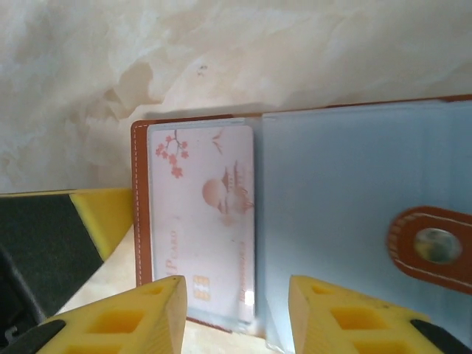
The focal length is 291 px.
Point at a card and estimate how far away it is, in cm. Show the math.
Pixel: (202, 221)
Edges: (202, 120), (203, 322)
Apparent span = sqrt((203 - 202)**2 + (322 - 120)**2) = 202 px
Real span ~ 9.5 cm
Distance = focal length * real span / apparent span = 291 * 9.5 / 202 = 13.7 cm
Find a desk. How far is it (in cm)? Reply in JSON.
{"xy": [295, 52], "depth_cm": 12.0}
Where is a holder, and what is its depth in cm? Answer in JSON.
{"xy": [139, 221], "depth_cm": 15.2}
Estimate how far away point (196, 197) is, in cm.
13.3
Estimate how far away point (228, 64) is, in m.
0.135
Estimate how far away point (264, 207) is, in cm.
11.9
